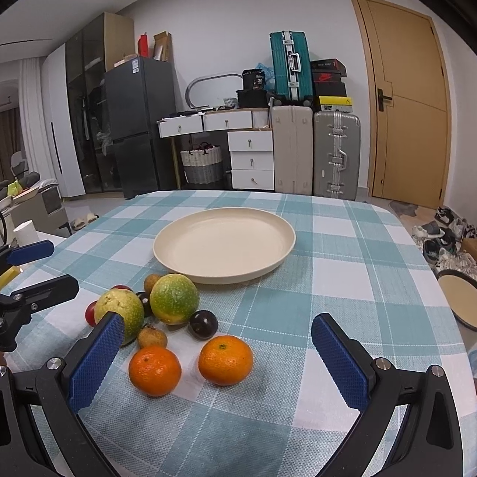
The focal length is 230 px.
Tell me how wide the large green-yellow fruit at pixel (174, 294) is. (in millimetres) Answer in JSON.

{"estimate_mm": 47}

What is the distance between the camera and the large green-yellow fruit at pixel (174, 294), in millimetres? Answer in JSON.

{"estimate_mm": 209}

Please give distance of the large green-yellow fruit at pixel (174, 294) from the cream plate at pixel (221, 245). (in millimetres) Answer in JSON.

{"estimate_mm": 169}

